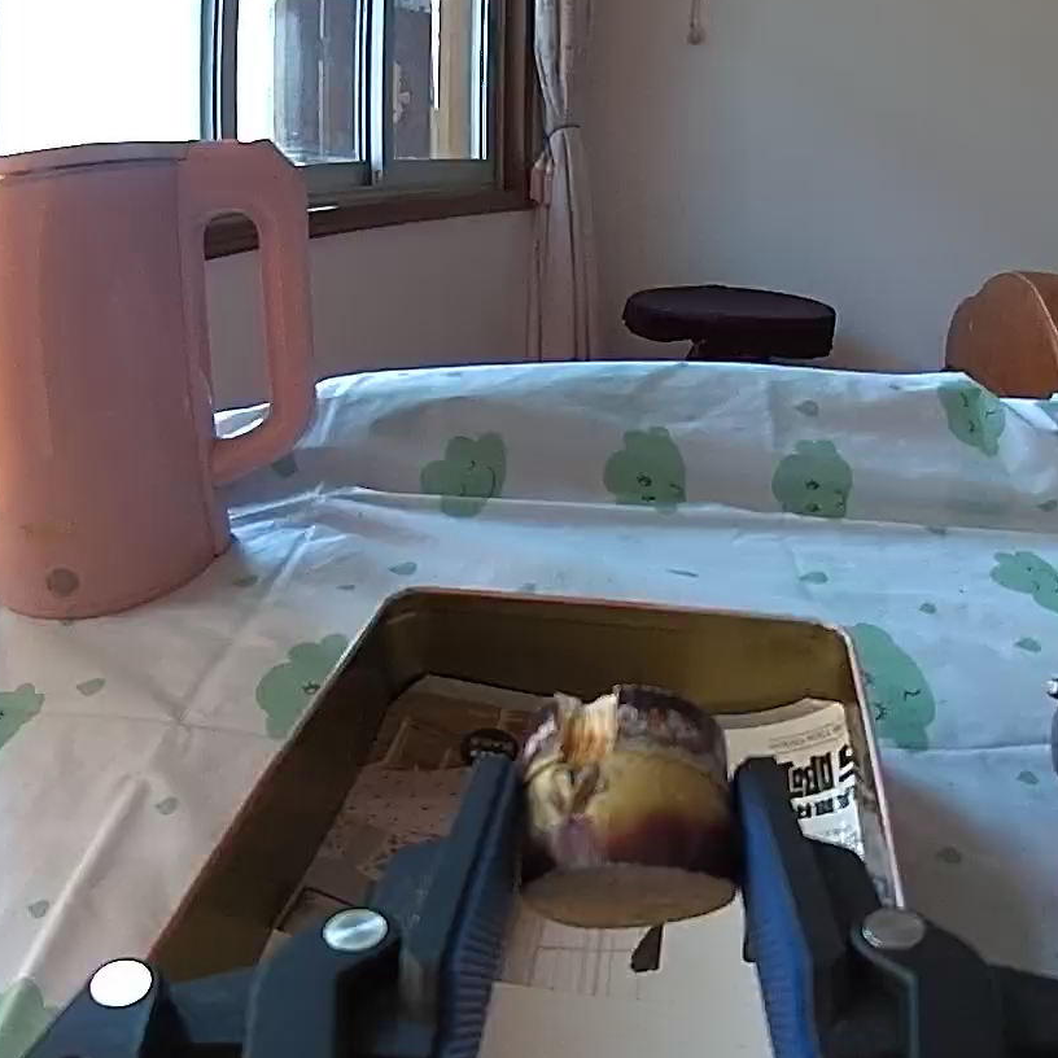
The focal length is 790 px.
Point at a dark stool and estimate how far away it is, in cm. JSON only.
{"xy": [722, 322], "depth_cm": 198.1}
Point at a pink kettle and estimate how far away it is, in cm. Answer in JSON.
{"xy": [96, 450], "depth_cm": 29.2}
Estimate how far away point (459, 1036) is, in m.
0.070
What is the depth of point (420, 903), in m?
0.084
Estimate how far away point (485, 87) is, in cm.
193.9
